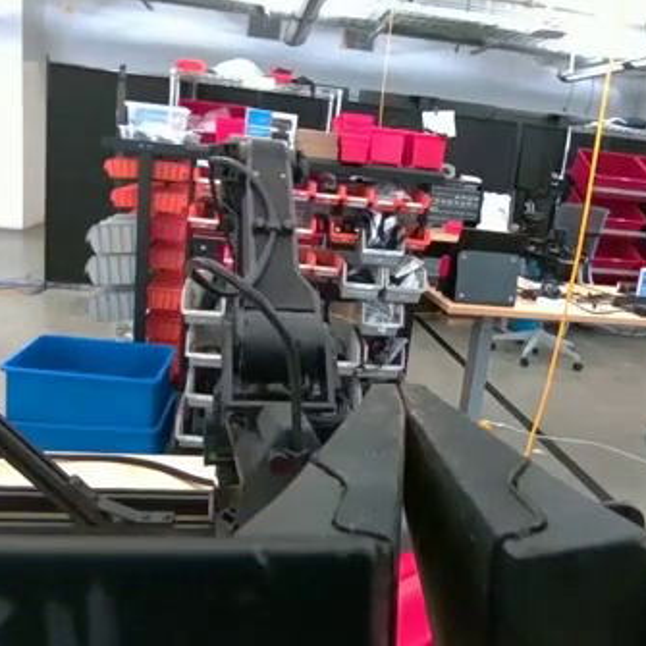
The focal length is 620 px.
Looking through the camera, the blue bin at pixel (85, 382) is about 212 centimeters away.
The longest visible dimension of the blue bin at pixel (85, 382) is 55 centimeters.
